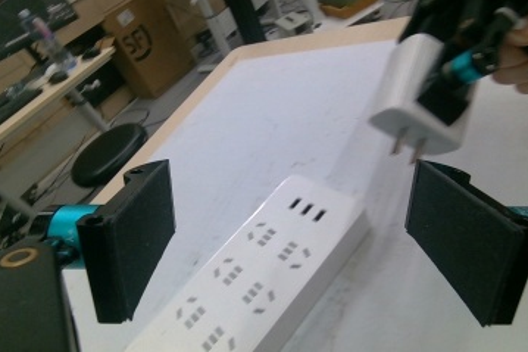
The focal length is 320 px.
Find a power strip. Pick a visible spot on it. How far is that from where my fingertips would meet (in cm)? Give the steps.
Where the fingertips would meet: pixel (289, 196), depth ≈ 11.4 cm
Power strip: pixel (238, 310), depth ≈ 23.5 cm
Forward = object depth − fingertip depth = 23.5 − 11.4 = 12.1 cm
Right of the fingertips ≈ -2.7 cm
Down from the fingertips ≈ 9.2 cm
Straight-line distance = √(forward² + right² + down²) = √(12.1² + (-2.7)² + 9.2²) = 15.4 cm
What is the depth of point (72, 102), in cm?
172.5
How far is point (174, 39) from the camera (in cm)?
262.3
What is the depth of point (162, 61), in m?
2.57
